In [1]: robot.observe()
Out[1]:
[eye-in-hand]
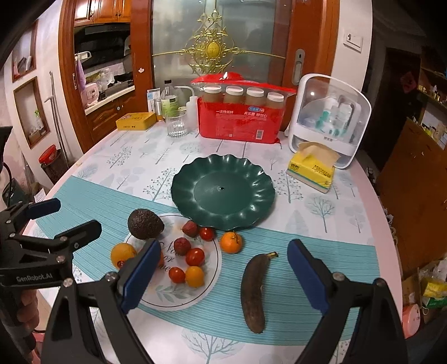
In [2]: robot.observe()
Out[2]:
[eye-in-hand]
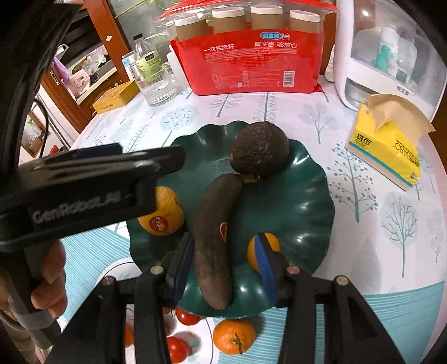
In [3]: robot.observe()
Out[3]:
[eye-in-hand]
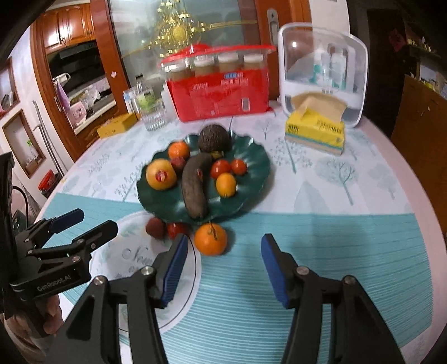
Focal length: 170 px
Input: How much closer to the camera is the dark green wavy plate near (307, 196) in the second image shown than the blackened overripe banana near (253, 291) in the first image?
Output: 5.5 centimeters
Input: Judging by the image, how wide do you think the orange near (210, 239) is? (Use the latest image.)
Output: 4.0 centimeters
